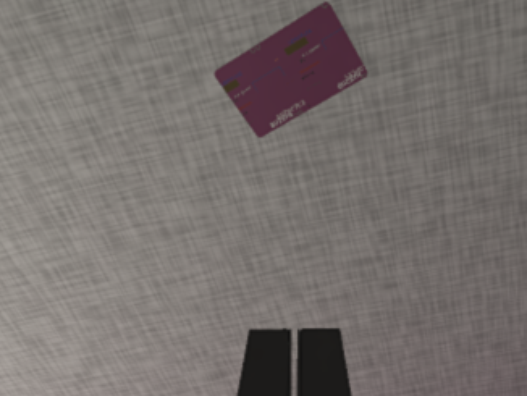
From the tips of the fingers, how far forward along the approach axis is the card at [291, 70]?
About 22.8 centimetres along the axis.
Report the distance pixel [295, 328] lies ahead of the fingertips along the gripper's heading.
Pixel [295, 328]: 23.2 centimetres.
